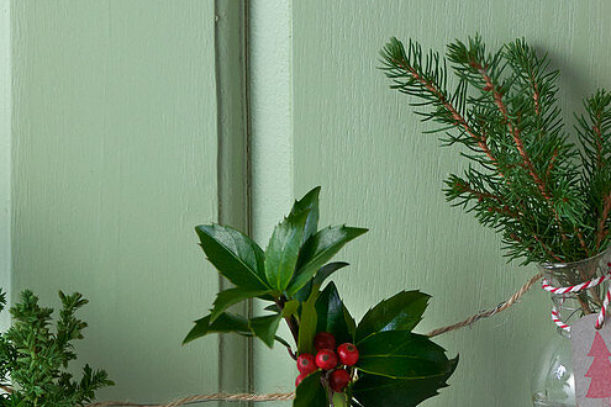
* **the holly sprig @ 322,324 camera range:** 694mm.
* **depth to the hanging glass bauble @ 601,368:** 711mm.
